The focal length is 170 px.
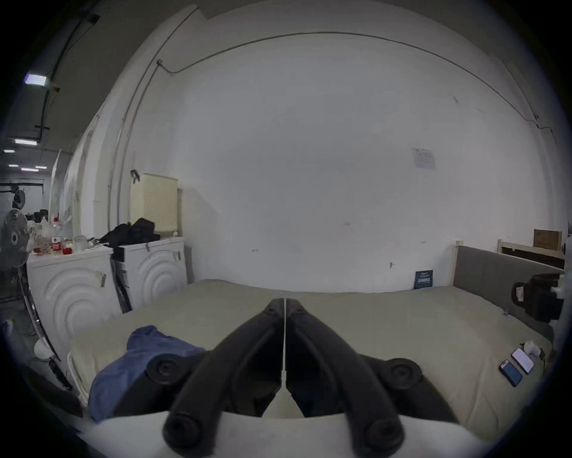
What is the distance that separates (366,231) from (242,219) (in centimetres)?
88.3

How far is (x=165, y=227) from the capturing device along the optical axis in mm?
1116

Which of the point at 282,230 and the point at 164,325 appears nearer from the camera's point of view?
the point at 164,325

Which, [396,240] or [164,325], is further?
[396,240]

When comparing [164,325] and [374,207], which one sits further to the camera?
[374,207]

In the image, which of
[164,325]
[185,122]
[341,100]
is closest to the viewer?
[164,325]

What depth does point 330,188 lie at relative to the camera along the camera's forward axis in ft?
3.57

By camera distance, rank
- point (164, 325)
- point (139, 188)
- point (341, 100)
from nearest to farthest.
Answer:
point (164, 325), point (139, 188), point (341, 100)

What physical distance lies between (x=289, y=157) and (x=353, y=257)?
0.82 m

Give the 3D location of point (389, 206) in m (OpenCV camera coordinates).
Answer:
(0.709, -0.162, 1.019)

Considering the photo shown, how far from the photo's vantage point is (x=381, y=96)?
969mm

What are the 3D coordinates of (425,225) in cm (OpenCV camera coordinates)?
(101.8, -2.9, 96.5)

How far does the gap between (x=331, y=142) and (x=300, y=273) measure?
3.130ft

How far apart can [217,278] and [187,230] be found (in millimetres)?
498

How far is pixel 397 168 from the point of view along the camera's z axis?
0.99 meters

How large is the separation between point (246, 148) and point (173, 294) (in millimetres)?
1153

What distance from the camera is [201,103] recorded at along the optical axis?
1.26 meters

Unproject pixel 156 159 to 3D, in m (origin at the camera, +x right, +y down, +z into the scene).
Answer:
(-1.402, -0.753, 1.371)

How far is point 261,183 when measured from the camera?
117.6 cm

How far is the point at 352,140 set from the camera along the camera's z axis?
1.04m

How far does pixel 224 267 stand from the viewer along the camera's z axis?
4.142 ft

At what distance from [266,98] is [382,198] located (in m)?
1.21

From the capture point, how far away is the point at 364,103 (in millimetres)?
1001
